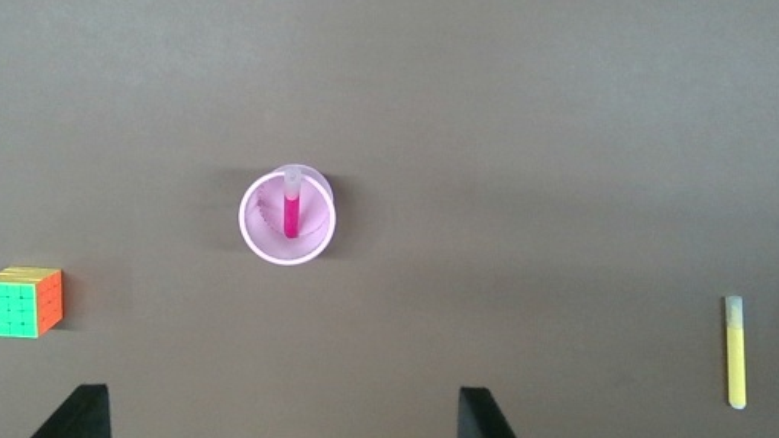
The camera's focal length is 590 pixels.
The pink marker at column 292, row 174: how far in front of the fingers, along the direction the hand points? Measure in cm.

43 cm

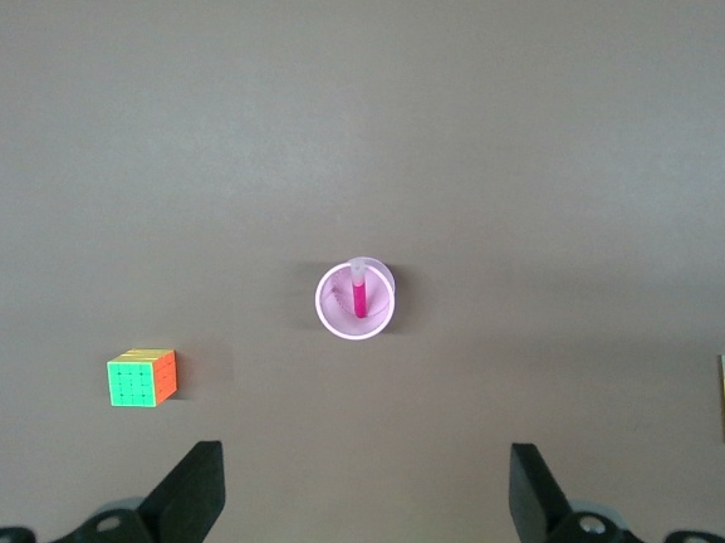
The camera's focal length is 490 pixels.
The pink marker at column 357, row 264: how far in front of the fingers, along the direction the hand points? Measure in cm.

41 cm

